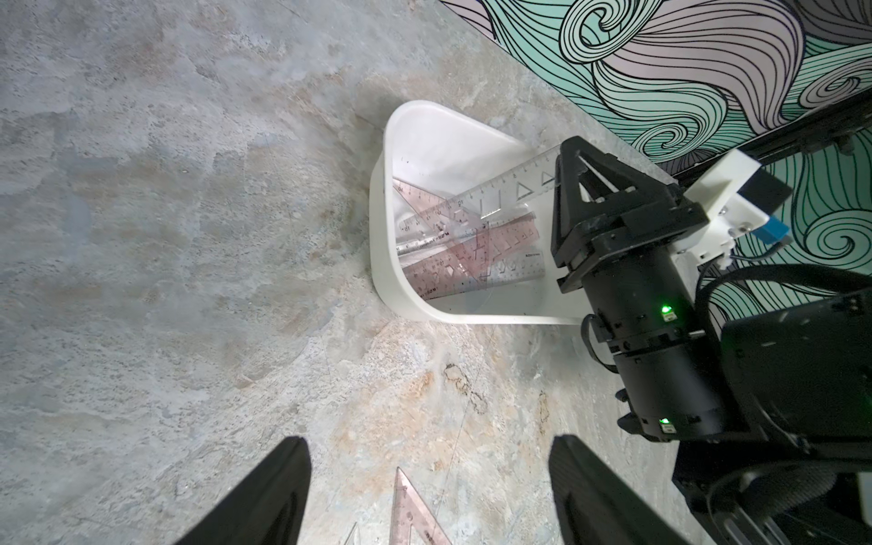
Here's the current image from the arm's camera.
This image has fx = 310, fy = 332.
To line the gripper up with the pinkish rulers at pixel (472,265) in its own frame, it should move 41 millimetres right and 38 millimetres down.
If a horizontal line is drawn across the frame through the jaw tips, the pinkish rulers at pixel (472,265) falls above it.
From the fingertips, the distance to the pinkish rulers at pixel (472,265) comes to 220 millimetres.
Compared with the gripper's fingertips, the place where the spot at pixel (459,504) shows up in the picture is lower.
